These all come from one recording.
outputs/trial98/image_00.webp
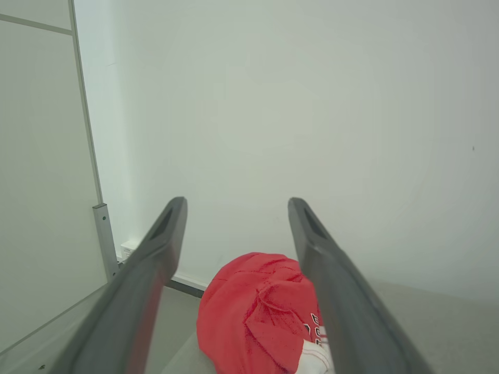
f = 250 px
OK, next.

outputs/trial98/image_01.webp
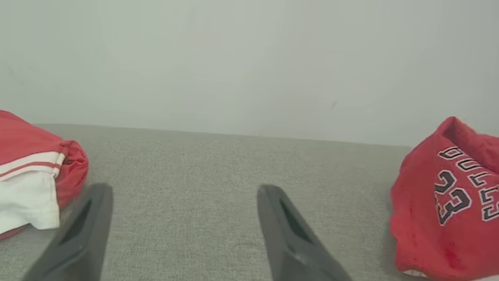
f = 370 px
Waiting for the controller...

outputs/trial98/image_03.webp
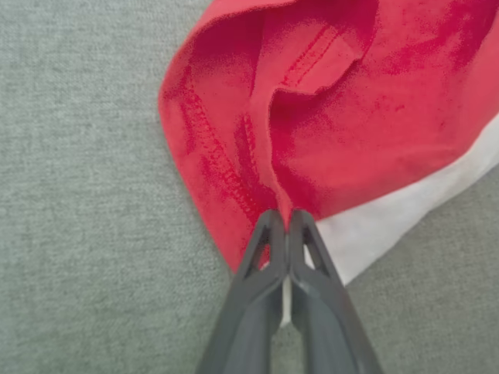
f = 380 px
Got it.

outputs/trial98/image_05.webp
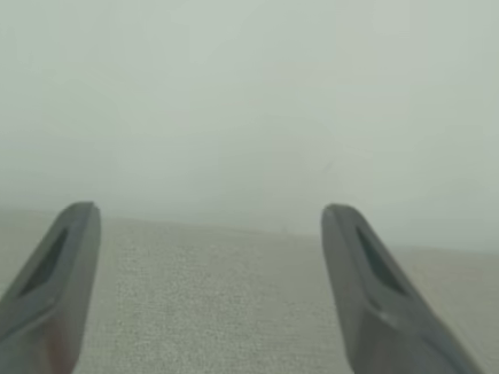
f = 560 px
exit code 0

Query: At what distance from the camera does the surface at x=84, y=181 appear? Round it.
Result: 0.58 m
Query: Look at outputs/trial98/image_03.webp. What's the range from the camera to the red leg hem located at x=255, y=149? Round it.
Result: 0.13 m
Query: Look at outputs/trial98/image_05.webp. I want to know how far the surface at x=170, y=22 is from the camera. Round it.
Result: 0.53 m
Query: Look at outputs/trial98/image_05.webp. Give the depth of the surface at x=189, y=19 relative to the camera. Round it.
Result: 0.54 m
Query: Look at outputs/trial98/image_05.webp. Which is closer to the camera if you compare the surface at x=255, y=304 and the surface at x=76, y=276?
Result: the surface at x=76, y=276
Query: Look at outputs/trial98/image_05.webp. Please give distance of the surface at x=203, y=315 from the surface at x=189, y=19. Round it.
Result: 0.31 m
